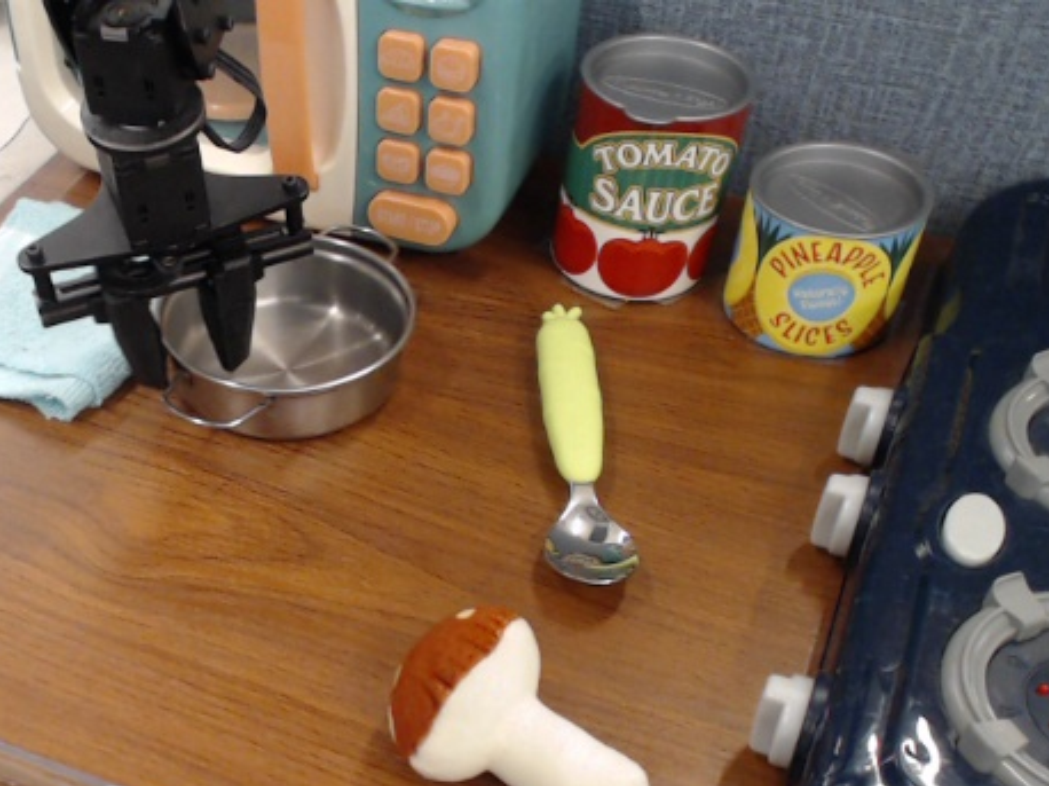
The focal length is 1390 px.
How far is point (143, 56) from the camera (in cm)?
41.5
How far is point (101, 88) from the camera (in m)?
0.43
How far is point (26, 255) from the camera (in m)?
0.47
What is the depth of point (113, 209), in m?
0.48
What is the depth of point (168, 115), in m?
0.43
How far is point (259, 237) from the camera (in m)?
0.50
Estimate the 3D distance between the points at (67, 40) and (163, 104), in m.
0.04
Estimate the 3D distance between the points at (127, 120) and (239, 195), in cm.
6.0
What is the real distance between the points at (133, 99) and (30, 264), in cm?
7.2
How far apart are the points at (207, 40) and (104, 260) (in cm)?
8.3
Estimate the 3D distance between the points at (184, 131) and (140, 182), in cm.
2.5
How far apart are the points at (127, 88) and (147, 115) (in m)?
0.01
